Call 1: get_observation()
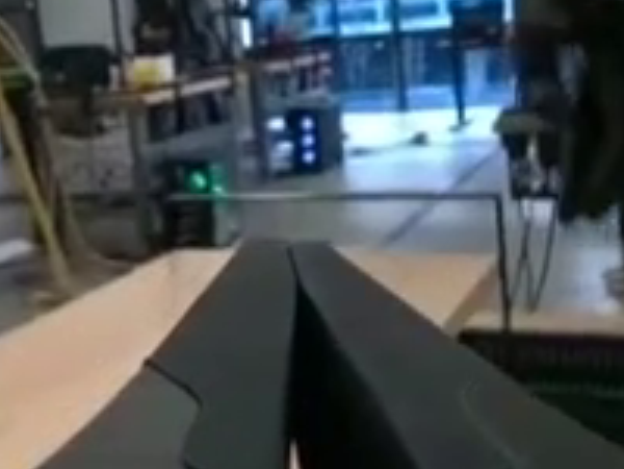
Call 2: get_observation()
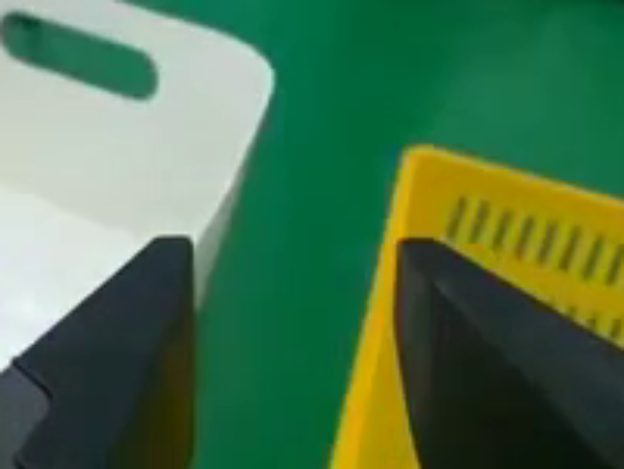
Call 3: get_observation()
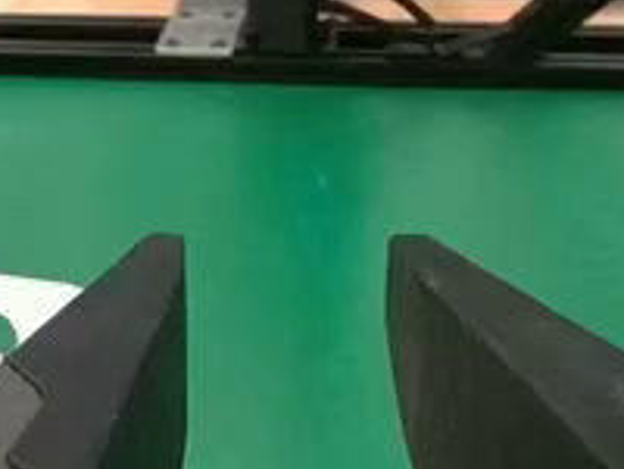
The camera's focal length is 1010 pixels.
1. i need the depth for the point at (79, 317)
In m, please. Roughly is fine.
0.08 metres
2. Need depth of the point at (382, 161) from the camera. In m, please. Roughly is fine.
0.57 metres
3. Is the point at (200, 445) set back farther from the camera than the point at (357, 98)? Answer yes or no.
no
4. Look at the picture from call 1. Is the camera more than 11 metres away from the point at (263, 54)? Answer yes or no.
no
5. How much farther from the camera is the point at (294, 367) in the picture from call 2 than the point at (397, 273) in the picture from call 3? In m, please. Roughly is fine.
0.22 metres
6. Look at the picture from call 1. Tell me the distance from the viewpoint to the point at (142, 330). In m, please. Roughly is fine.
0.48 metres
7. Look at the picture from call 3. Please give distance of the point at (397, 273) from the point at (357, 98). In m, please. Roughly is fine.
0.54 metres
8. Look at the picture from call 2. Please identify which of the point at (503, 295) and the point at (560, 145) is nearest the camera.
the point at (503, 295)
